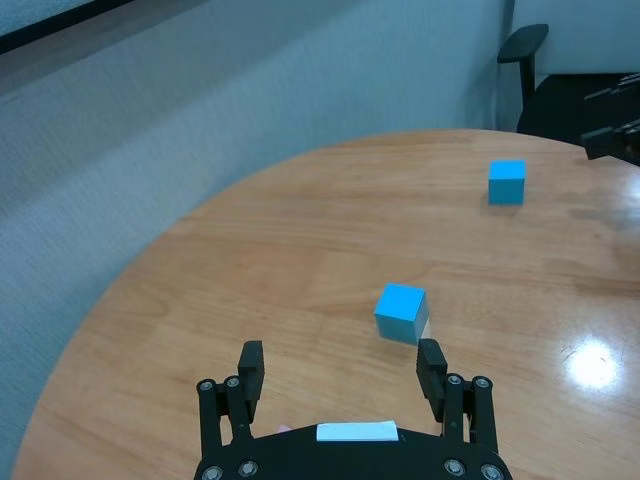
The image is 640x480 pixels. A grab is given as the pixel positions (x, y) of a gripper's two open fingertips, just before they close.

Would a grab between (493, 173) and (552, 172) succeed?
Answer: No

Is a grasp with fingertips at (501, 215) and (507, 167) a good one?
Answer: Yes

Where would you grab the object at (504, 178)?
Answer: [[477, 190], [536, 189]]

